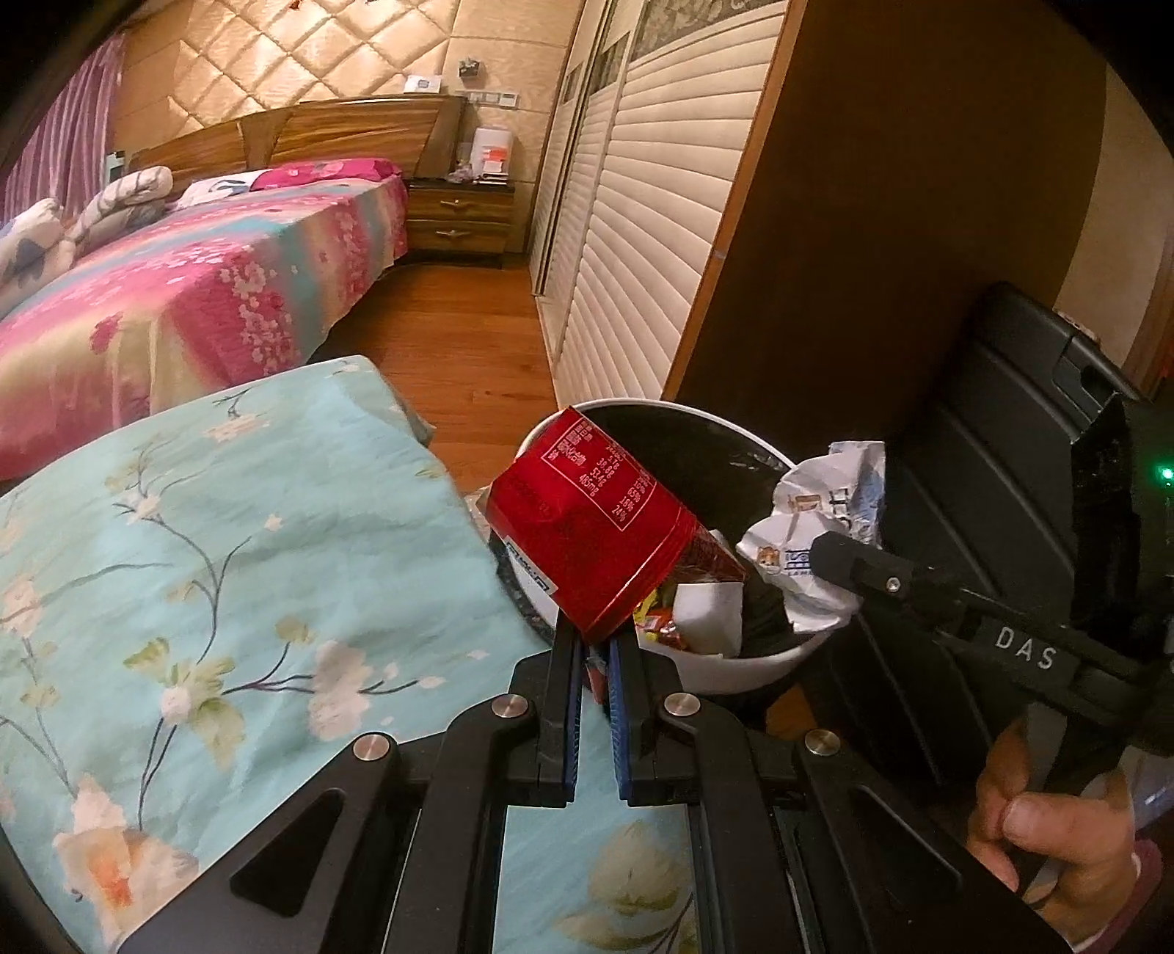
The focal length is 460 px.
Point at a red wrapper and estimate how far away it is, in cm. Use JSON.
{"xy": [577, 511], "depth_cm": 9.9}
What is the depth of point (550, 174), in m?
1.778
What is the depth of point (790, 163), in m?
0.254
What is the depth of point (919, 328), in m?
0.369
